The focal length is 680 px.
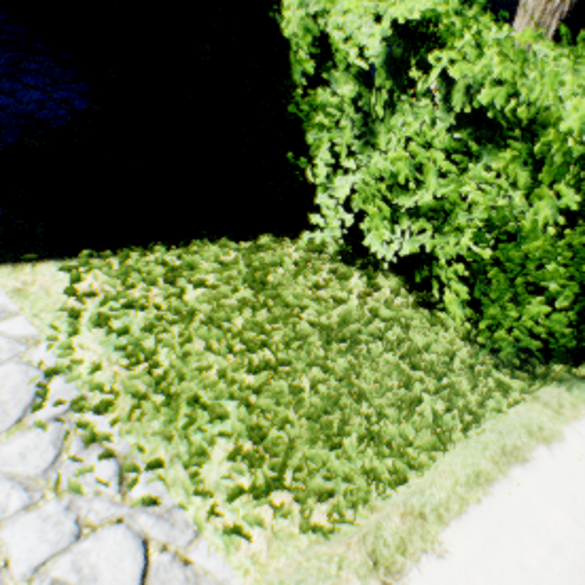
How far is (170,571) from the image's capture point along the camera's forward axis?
11.3ft

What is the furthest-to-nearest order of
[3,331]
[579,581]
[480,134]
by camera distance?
[3,331], [480,134], [579,581]

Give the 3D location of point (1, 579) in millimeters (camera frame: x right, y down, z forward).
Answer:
(-1190, 1206, 3379)

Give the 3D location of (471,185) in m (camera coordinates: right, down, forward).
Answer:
(1.27, -0.76, 4.57)

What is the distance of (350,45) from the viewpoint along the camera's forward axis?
5.00 meters

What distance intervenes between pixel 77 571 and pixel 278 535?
0.90m

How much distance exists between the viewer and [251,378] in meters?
4.55

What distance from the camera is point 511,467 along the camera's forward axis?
13.0ft

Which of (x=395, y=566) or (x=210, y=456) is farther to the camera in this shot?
(x=210, y=456)

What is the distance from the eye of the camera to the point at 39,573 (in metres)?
3.41

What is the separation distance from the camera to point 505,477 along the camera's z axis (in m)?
3.88

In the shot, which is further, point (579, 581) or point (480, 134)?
point (480, 134)

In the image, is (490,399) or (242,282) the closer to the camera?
(490,399)

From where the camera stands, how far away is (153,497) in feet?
12.2

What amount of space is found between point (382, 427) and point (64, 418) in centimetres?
178

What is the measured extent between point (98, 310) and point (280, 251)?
1487 mm

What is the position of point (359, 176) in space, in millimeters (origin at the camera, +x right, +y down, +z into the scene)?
(546, -909, 5217)

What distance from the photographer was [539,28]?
477cm

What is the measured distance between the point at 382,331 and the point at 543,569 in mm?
2037

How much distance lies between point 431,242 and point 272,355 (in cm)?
135

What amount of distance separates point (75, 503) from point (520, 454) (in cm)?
242

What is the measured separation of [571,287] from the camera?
4.24 m

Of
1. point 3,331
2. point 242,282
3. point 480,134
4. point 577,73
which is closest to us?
point 577,73
